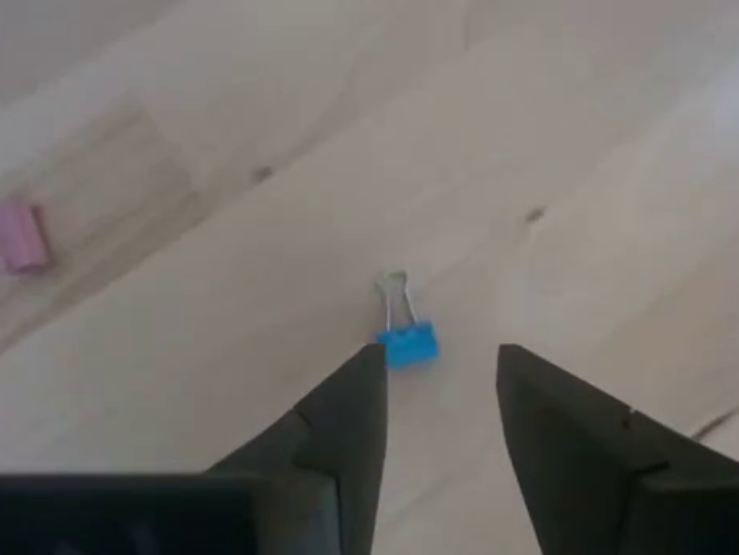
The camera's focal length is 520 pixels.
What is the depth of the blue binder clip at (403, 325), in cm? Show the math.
Actual size: about 2.5 cm
Edges: (389, 274), (414, 365)
Size in the image = sqrt((414 - 389)^2 + (365 - 274)^2) = 94 px
Distance = focal length * actual size / size in the image = 520 * 2.5 / 94 = 13.8 cm
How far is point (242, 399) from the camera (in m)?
0.128
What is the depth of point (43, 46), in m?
0.114
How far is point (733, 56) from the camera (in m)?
0.156
